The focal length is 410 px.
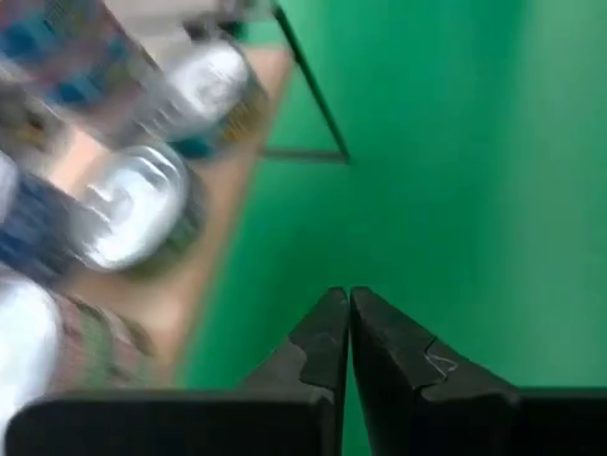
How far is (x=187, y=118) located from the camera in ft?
0.87

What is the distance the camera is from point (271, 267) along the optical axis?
40.7 cm

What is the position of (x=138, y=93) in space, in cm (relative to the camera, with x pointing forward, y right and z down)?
(29.7, -11.9, -9.7)

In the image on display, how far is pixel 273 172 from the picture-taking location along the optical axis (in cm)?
45.9

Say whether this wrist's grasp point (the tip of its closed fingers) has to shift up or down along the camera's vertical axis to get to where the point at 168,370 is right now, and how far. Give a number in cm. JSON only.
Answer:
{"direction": "down", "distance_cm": 6.0}

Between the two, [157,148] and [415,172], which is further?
[415,172]

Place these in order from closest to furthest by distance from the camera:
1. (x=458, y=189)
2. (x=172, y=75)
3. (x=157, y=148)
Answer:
(x=157, y=148)
(x=172, y=75)
(x=458, y=189)

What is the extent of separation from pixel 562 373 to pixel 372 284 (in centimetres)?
15.4

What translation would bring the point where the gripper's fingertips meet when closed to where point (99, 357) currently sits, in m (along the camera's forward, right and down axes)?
(0.085, -0.109, 0.041)

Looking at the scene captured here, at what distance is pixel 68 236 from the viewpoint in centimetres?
27.8

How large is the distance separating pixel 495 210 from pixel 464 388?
32.9cm

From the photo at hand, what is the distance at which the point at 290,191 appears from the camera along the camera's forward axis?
440mm

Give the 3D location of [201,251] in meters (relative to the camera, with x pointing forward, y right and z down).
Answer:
(0.252, -0.062, 0.014)

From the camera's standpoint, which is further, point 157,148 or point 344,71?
point 344,71

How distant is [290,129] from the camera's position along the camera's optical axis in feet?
1.57

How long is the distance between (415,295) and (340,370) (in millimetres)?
294

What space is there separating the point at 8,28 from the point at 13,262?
0.449 ft

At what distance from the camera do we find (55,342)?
17.9cm

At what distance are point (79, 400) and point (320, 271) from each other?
1.161 ft

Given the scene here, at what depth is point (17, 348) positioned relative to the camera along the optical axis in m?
0.19

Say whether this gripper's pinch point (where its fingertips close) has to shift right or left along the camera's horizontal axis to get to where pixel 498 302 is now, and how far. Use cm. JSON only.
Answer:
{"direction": "right", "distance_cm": 14.1}

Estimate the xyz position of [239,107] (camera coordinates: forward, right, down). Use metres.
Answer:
(0.264, -0.041, -0.077)

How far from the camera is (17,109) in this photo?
8.145ft

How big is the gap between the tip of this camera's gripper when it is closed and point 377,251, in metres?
0.27

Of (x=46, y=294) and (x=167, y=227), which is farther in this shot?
(x=167, y=227)

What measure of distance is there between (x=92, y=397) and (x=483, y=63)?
0.47m

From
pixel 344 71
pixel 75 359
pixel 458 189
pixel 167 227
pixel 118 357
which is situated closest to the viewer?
pixel 75 359
